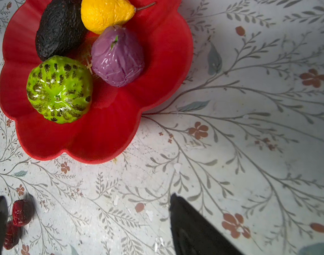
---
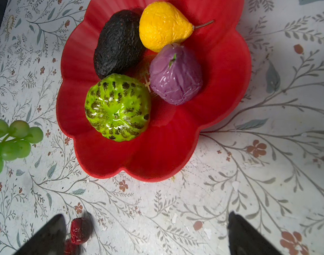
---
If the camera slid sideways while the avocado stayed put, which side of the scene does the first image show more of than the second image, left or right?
right
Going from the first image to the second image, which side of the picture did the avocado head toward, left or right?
right
